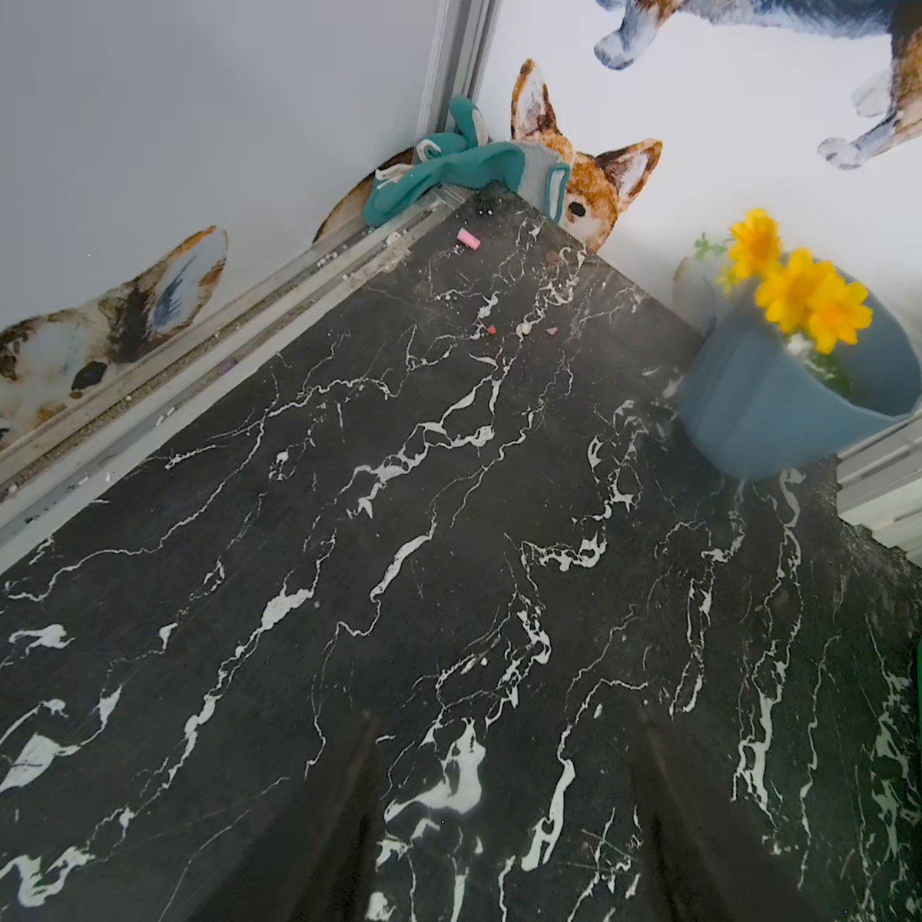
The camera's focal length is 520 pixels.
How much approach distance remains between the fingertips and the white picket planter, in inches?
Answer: 11.1
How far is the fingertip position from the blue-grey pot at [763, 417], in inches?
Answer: 12.7
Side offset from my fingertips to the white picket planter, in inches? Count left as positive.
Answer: -12.0
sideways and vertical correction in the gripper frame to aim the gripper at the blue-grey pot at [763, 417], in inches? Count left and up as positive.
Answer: (-6.8, -2.1)
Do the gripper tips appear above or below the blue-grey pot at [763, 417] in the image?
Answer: below
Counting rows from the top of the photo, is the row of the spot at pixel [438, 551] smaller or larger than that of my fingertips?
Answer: smaller
